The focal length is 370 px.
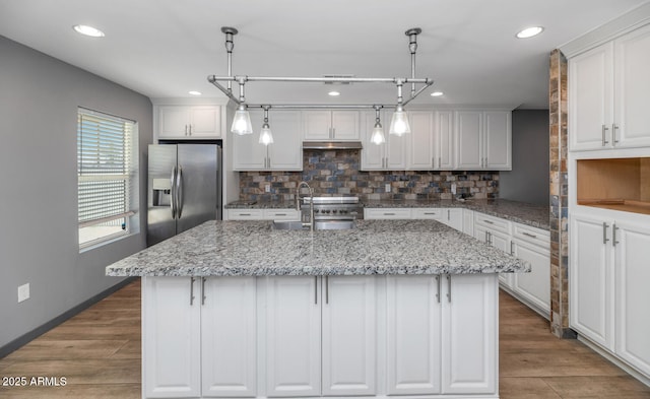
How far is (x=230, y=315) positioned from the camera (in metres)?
1.85

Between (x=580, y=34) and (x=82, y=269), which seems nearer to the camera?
(x=580, y=34)

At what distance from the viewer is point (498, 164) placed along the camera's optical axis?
4953 millimetres

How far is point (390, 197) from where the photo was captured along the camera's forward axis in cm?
530

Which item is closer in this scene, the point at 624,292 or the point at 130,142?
the point at 624,292

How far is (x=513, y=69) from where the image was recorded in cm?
329

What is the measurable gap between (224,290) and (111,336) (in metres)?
1.60

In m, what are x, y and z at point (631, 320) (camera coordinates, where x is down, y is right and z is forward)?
(0.72, 1.82, 2.19)

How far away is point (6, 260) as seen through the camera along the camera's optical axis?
101 inches

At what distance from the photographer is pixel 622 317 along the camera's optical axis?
2.25 metres

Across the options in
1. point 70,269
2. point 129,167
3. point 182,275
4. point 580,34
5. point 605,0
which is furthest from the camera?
point 129,167

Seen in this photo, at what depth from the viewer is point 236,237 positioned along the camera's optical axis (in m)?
2.36

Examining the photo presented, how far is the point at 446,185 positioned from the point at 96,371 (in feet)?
15.0

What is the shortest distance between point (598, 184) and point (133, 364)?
345 cm

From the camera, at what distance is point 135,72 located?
11.2 ft

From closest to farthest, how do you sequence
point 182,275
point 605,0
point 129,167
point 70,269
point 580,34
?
1. point 182,275
2. point 605,0
3. point 580,34
4. point 70,269
5. point 129,167

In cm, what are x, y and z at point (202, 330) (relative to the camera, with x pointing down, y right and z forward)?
(66, -61, 184)

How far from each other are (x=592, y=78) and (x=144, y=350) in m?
3.18

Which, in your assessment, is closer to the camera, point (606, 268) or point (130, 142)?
point (606, 268)

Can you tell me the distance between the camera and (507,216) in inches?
140

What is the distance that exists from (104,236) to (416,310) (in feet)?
11.2

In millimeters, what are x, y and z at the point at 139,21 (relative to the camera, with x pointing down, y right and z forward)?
(-1120, -1168, 2312)

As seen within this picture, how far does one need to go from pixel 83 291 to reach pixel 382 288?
296 centimetres
